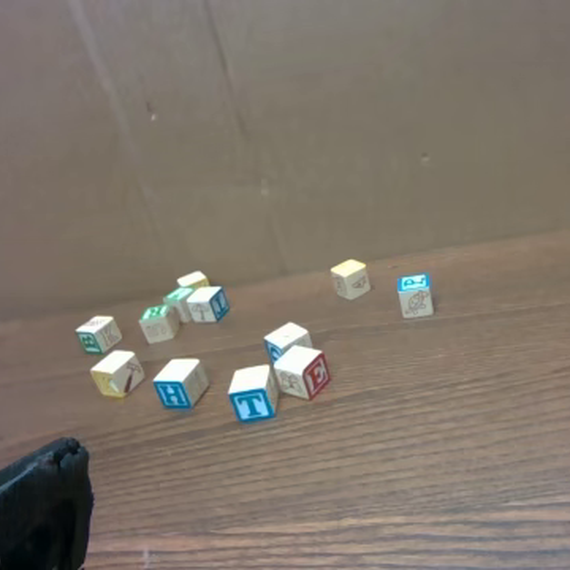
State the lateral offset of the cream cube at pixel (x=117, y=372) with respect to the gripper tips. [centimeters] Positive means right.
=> -22.2
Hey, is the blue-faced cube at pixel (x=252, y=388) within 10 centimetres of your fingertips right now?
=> no
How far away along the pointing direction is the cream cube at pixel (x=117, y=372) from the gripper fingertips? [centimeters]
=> 31.9
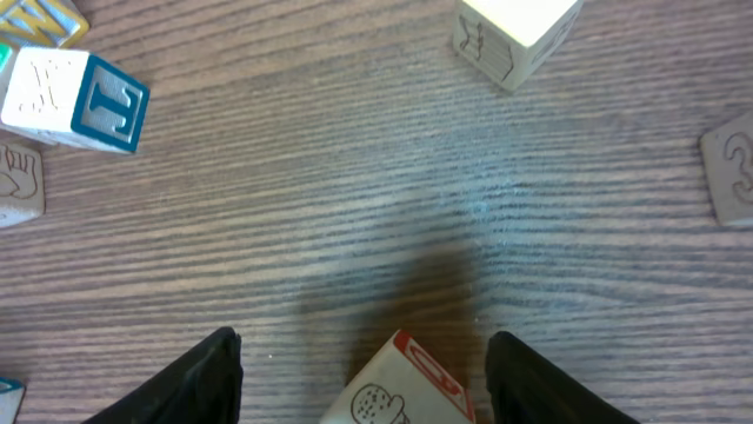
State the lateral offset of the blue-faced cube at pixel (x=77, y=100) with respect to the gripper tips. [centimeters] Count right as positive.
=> -10.5
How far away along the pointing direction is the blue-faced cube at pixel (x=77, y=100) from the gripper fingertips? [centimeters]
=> 6.5
